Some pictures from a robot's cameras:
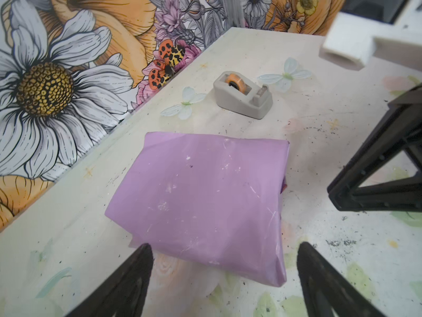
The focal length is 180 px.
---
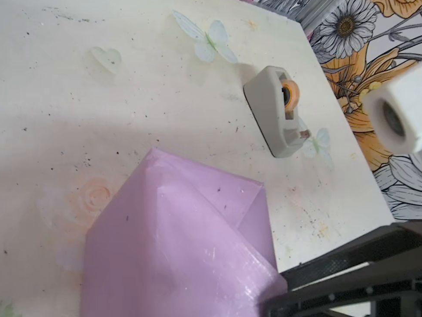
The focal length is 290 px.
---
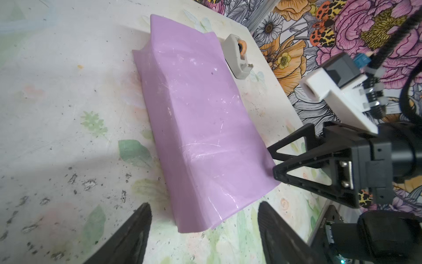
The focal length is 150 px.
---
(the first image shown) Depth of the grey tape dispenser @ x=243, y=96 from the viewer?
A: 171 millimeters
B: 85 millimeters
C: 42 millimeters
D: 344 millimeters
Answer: D
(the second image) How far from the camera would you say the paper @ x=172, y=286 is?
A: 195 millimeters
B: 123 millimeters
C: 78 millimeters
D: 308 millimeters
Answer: B
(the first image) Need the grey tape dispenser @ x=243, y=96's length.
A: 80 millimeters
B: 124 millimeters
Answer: B
